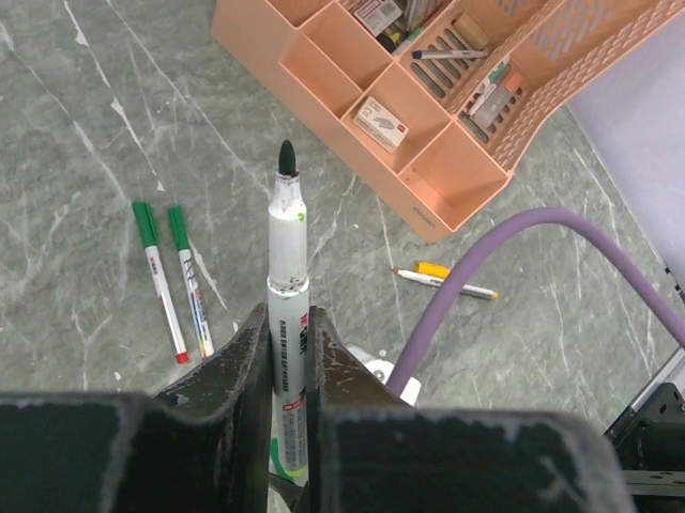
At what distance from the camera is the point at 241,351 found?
0.099 meters

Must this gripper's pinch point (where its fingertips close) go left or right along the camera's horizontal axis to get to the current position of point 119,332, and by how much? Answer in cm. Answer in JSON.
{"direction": "left", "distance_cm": 16.2}

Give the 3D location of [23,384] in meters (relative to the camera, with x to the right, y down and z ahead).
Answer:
(-0.231, 0.093, 0.318)

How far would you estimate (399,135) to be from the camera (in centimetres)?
48.4

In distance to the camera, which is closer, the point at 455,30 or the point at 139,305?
the point at 139,305

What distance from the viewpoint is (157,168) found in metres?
0.406

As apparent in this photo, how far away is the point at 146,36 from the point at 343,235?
0.273 m

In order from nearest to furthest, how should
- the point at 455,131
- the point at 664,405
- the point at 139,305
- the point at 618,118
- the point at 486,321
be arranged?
the point at 139,305 < the point at 455,131 < the point at 486,321 < the point at 664,405 < the point at 618,118

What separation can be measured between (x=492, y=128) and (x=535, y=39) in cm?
13.0

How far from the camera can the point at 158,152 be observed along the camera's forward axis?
411mm

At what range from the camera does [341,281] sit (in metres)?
0.457

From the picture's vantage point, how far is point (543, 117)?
52.6cm

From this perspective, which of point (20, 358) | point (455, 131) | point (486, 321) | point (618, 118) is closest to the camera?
point (20, 358)

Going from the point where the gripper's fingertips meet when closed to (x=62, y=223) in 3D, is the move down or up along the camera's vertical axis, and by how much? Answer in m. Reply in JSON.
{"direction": "up", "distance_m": 0.045}

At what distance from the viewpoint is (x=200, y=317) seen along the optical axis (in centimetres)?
38.0

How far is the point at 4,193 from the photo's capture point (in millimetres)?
345

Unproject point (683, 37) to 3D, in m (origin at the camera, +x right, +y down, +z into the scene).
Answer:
(0.440, -0.283, 0.622)

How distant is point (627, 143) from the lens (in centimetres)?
72.3

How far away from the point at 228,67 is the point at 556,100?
14.38 inches

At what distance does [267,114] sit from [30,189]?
0.229 m

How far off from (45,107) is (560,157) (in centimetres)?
62.7

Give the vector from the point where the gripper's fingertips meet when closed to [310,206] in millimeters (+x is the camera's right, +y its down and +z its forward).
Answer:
(-17, -68, 316)

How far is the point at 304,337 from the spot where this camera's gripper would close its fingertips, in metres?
0.036

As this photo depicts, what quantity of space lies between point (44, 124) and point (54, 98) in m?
0.026

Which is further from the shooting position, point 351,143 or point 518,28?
point 518,28

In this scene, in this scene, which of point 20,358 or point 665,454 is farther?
point 665,454

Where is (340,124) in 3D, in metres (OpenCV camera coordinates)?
(-0.002, -0.130, 0.457)
